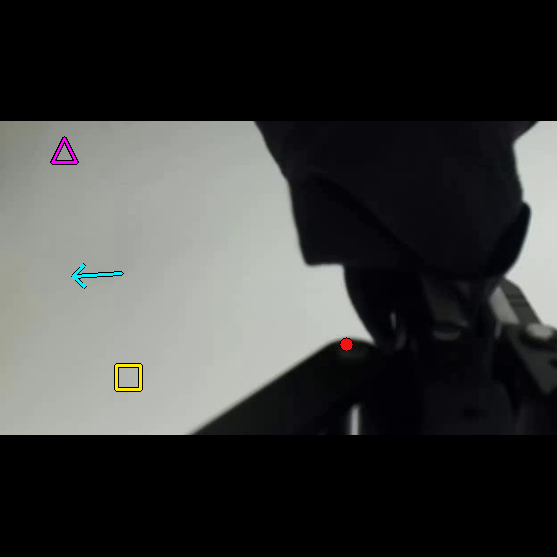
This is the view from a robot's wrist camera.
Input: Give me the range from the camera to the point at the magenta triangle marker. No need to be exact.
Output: The estimated depth of the point at the magenta triangle marker from the camera is 1.5 m.
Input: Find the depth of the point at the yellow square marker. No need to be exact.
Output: By my estimate, the point at the yellow square marker is 1.2 m from the camera.
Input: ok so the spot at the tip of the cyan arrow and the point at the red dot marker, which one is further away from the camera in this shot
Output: Comparing the spot at the tip of the cyan arrow with the point at the red dot marker, the object at greater depth is the spot at the tip of the cyan arrow.
